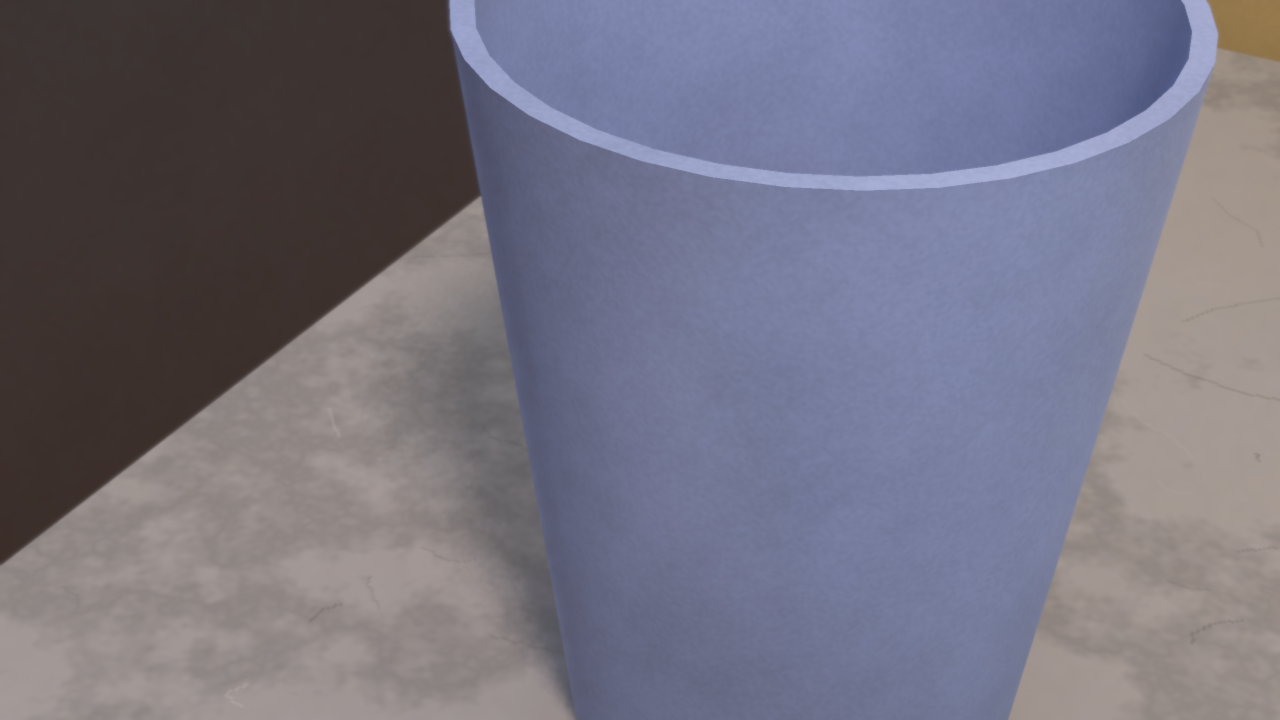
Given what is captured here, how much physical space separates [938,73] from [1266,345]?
0.414ft

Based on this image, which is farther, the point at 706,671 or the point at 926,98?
the point at 926,98

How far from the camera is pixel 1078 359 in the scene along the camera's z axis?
0.846 feet

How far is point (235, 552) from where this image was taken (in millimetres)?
352

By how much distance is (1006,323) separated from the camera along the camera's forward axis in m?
0.245

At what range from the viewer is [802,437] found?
251mm

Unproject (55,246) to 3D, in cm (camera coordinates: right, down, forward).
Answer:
(-18.4, -3.6, 69.4)

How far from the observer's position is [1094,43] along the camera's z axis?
0.947 feet

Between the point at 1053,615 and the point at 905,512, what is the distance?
0.090 metres

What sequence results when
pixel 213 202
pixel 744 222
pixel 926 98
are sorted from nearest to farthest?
pixel 744 222 < pixel 926 98 < pixel 213 202

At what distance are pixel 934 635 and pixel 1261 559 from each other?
98 mm

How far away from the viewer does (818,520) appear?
26.0 centimetres

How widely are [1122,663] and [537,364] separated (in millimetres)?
115

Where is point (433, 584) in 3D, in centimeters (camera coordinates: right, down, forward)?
(-3.2, 3.5, 34.6)

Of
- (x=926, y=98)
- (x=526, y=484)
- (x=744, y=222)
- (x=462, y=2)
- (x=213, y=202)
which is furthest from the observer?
(x=213, y=202)

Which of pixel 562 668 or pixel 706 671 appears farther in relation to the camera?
pixel 562 668

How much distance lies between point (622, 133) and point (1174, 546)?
0.387ft

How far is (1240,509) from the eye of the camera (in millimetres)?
364

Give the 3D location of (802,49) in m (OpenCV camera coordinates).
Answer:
(0.023, -0.044, 0.313)

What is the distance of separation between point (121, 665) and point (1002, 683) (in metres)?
0.131

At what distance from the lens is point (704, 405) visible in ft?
0.825

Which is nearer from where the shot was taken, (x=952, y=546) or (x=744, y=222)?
(x=744, y=222)

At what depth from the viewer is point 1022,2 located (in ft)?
0.976
